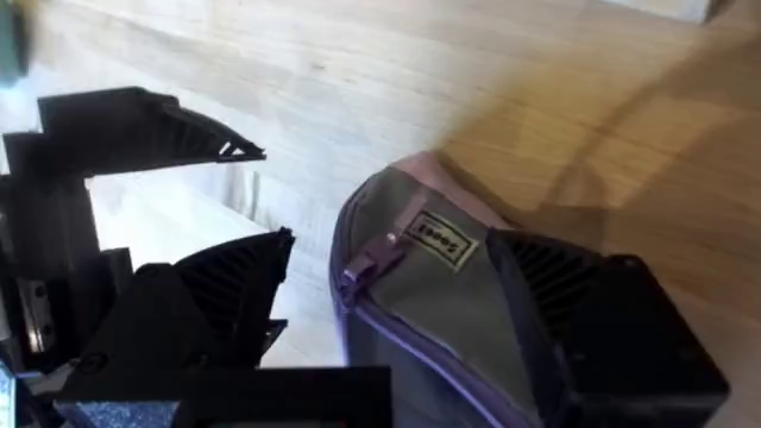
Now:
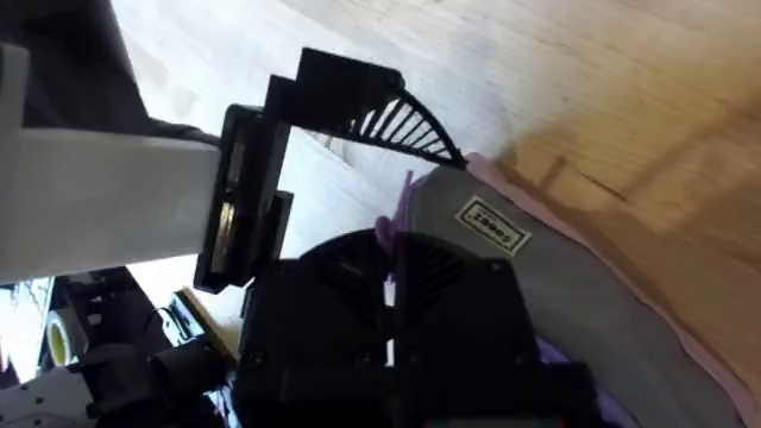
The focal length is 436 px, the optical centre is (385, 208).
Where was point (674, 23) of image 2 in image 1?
[524, 57]
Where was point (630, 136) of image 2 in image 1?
[512, 167]
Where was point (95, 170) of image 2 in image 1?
out of view
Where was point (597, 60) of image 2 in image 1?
[468, 100]
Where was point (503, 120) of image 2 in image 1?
hidden
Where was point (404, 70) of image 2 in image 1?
[306, 136]
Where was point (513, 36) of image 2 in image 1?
[392, 90]
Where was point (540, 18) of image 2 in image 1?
[411, 70]
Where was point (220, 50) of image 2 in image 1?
hidden
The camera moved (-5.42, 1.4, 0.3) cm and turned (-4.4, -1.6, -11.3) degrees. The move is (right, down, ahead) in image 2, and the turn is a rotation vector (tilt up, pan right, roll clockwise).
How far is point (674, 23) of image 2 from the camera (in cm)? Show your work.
In image 1: (524, 57)
Lens distortion: small
With the camera's turn undone = (524, 57) rotated by (4.4, 1.6, 11.3) degrees = (573, 50)
Parallax in x = 573 - 674 = -101 px
Pixels from centre = 573 - 385 = 188 px
Depth = (focal length · move right - pixels from centre · move ahead) / parallax = (436 · (-5.42) - 188 · 0.3) / (-101) = (-2363.12 - 56.4) / (-101) = -2419.52 / (-101) = 24.0 cm
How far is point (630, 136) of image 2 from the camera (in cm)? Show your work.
In image 1: (512, 167)
Lens distortion: small
With the camera's turn undone = (512, 167) rotated by (4.4, 1.6, 11.3) degrees = (535, 160)
Parallax in x = 535 - 630 = -95 px
Pixels from centre = 535 - 385 = 150 px
Depth = (focal length · move right - pixels from centre · move ahead) / parallax = (436 · (-5.42) - 150 · 0.3) / (-95) = (-2363.12 - 45) / (-95) = -2408.12 / (-95) = 25.3 cm
